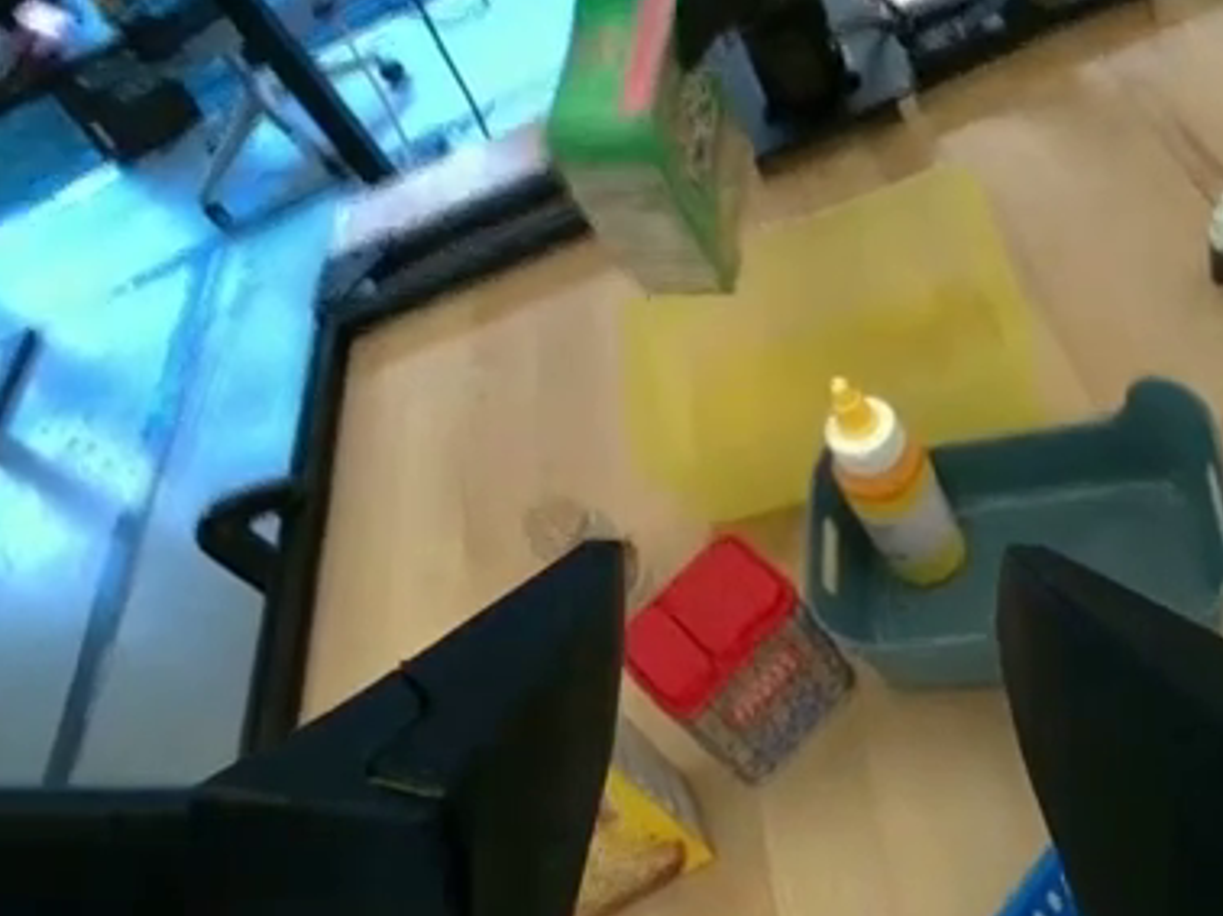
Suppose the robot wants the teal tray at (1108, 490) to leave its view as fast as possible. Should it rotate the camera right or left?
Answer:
left
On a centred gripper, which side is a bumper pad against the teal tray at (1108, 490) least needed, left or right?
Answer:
left
